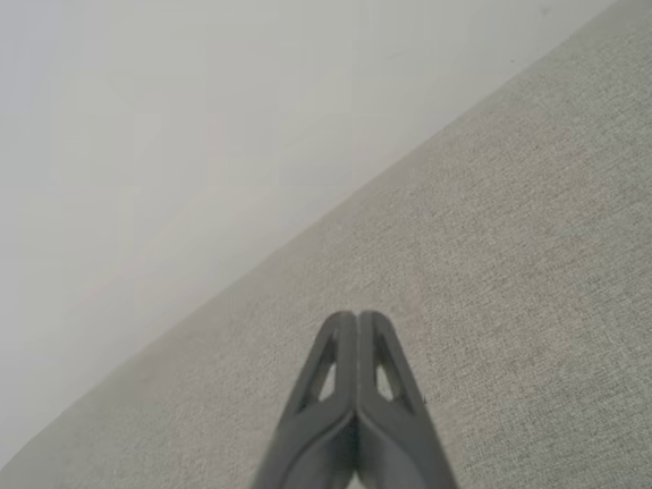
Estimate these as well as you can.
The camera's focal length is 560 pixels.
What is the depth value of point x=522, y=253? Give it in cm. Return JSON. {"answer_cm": 25.2}
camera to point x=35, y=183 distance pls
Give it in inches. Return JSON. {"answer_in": 26.6}
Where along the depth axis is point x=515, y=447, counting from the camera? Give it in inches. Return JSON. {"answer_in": 7.8}
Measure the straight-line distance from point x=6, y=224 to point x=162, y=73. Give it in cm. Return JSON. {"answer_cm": 29.7}
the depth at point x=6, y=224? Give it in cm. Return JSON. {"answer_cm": 71.1}
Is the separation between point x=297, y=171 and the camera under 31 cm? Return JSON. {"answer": false}
